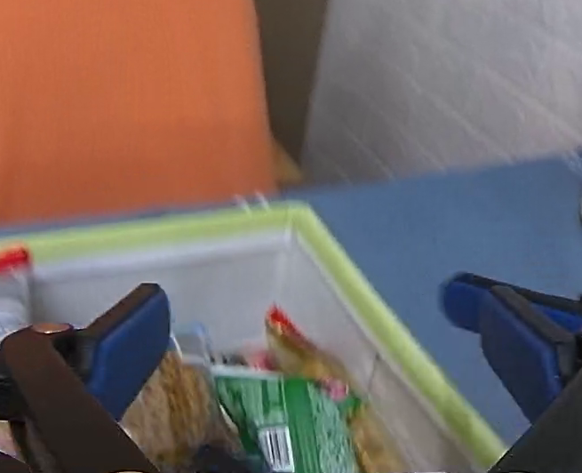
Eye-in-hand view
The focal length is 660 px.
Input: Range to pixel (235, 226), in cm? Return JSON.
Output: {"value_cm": 29.6}
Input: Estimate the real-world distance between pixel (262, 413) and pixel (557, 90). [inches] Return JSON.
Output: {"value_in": 22.5}
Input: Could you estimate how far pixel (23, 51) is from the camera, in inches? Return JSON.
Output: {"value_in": 22.6}
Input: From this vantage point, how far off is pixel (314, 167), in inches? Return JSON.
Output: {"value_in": 47.1}
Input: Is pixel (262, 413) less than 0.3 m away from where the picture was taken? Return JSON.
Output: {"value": true}
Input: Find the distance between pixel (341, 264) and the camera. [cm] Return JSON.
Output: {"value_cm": 27.5}
